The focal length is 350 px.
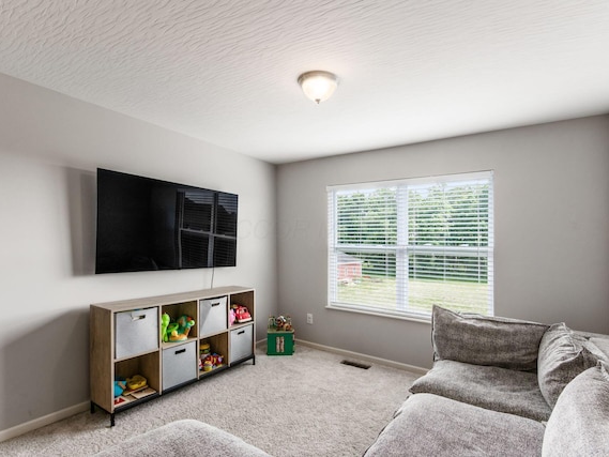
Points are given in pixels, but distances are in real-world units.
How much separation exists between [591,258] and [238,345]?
3.22m

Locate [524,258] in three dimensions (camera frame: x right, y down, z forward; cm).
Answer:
(196, 27, 308)

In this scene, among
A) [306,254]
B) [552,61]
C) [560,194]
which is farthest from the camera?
[306,254]

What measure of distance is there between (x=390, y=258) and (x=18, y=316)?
327 centimetres

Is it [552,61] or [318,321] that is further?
[318,321]

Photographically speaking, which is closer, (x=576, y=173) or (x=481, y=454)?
(x=481, y=454)

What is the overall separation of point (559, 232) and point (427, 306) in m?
1.34

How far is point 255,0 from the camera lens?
151 cm

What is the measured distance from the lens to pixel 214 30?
1742 mm

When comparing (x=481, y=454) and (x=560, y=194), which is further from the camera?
(x=560, y=194)

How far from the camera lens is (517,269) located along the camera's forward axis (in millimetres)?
3115

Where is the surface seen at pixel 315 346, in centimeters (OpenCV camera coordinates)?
(13, 145, 426)

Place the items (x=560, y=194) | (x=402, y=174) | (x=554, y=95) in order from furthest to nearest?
(x=402, y=174), (x=560, y=194), (x=554, y=95)

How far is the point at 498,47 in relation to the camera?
187 centimetres

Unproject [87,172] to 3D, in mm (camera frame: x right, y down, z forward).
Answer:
(-1704, -436, 2694)

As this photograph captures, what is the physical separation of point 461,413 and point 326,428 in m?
1.09

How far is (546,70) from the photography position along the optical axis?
212 centimetres

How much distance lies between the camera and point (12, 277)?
230cm

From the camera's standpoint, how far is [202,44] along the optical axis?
6.11 ft

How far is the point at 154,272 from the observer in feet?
10.4

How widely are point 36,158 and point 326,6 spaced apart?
2.23 meters

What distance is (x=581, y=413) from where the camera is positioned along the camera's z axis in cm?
121

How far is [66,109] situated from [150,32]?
129cm
